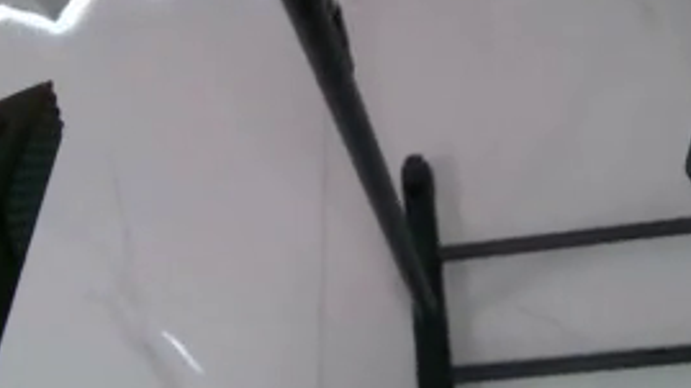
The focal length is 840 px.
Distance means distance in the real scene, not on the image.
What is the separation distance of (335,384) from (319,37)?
52.8 cm

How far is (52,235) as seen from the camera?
1089 millimetres

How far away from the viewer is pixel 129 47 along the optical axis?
1232mm

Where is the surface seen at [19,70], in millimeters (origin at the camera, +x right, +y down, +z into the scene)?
(-501, -190, 1241)

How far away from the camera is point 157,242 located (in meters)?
1.069

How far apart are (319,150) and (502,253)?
0.273 meters

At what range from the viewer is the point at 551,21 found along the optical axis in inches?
43.93

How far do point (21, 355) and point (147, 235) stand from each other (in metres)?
0.212

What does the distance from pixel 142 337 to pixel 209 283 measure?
0.102m

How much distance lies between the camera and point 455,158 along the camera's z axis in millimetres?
1051

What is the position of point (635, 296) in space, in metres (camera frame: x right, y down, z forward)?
(0.316, 0.111, 0.929)

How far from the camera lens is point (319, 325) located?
3.211ft

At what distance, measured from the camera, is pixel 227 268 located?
103.6 centimetres

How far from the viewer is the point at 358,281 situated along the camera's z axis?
99.4cm

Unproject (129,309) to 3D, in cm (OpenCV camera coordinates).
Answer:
(-26.9, 14.3, 103.4)

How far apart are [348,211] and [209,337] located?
0.227 meters

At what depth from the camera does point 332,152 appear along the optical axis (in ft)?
3.545

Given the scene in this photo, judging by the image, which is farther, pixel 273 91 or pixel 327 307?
pixel 273 91

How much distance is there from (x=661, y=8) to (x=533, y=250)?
1.270ft

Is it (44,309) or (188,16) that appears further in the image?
(188,16)

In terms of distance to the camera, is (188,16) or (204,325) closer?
(204,325)
